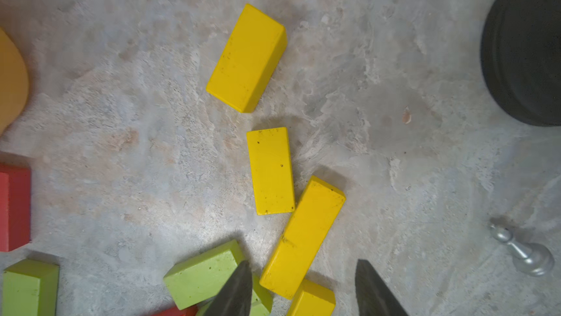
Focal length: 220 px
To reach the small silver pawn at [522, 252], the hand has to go right.
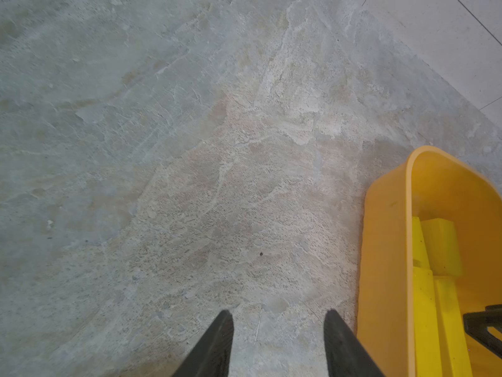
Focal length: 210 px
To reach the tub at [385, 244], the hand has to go right.
